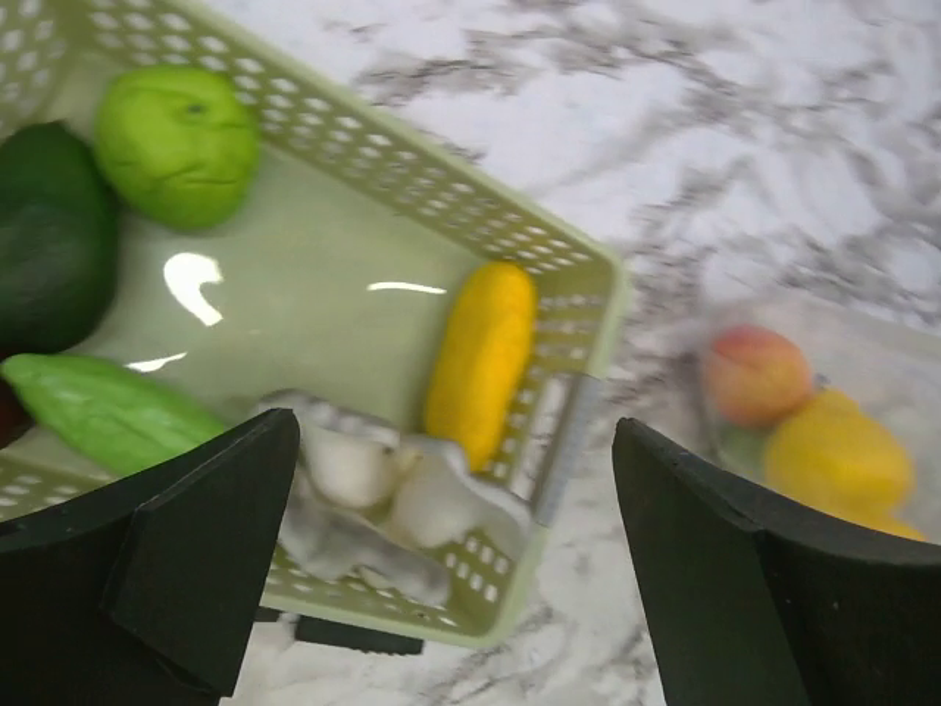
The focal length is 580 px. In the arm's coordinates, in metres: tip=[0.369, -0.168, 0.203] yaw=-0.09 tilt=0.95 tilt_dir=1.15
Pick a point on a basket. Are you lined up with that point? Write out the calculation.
Basket: at (441, 191)
Where the gripper would land if it went straight down: (324, 394)
Error right in the image ≈ 0.048 m
Error up in the image ≈ 0.103 m
Image right, in the arm's axes = (cos(yaw), sin(yaw)) = (cos(-0.09), sin(-0.09)) = (0.996, -0.090)
Image up, in the arm's axes = (-sin(yaw), cos(yaw)) = (0.090, 0.996)
Move = error right · image right + error up · image up = 0.048 · (0.996, -0.090) + 0.103 · (0.090, 0.996) = (0.057, 0.098) m
Target = tip + move = (0.369, -0.168) + (0.057, 0.098) = (0.426, -0.070) m
Length of the move = √(0.057² + 0.098²) = 0.113 m
Lined up (within 0.02 m)? 0.113 ≥ 0.02, so no
